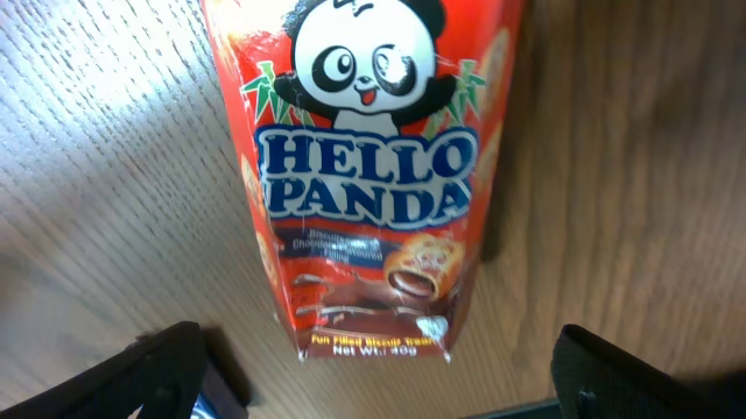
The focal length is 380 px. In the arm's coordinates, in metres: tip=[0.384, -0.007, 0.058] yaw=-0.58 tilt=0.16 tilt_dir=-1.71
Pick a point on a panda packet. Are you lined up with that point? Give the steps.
Panda packet: pixel (366, 80)
Going straight down, the gripper lands at: (367, 277)
Offset right in the picture: about 0.000 m
Offset up in the picture: about 0.059 m
Picture right, in the arm's axes = (cos(yaw), sin(yaw)) = (cos(-0.58), sin(-0.58)) = (0.836, -0.548)
Picture up, in the arm's axes = (-sin(yaw), cos(yaw)) = (0.548, 0.836)
Move = offset right * picture right + offset up * picture up = 0.000 * (0.836, -0.548) + 0.059 * (0.548, 0.836) = (0.032, 0.049) m
New position = tip + move = (0.384, -0.007) + (0.032, 0.049) = (0.416, 0.042) m
Distance to move = sqrt(0.032^2 + 0.049^2) = 0.059 m
Lined up (within 0.02 m)? 0.059 >= 0.02, so no
